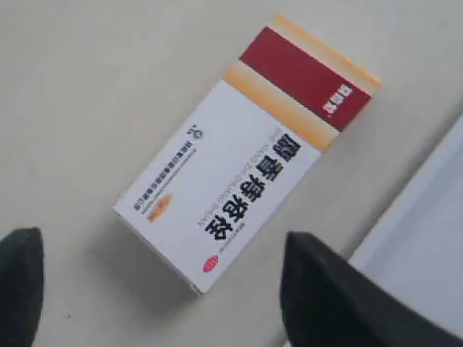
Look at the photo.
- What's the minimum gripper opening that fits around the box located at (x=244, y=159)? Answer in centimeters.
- 5.9 cm
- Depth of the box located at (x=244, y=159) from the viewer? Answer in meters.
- 0.226 m
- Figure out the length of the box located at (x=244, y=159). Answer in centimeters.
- 12.3 cm
